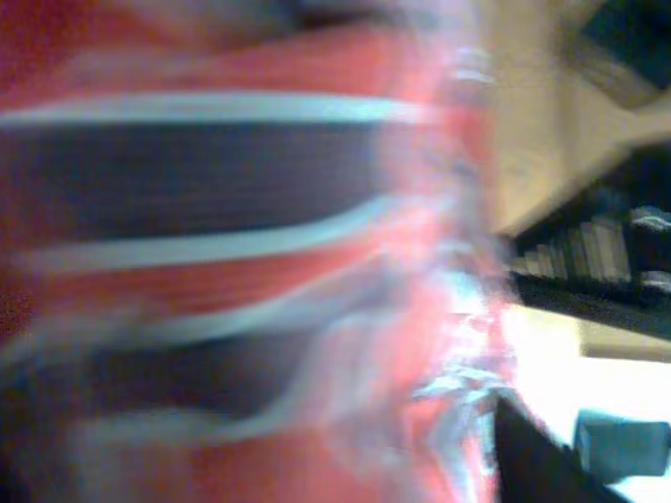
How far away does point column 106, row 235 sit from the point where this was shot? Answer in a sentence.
Its depth is about 7.1 cm.

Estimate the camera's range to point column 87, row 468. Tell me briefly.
Estimated at 6.3 cm.

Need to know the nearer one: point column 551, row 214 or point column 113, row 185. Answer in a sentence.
Point column 113, row 185 sits closer.

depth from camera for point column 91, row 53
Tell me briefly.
Roughly 7.2 cm.

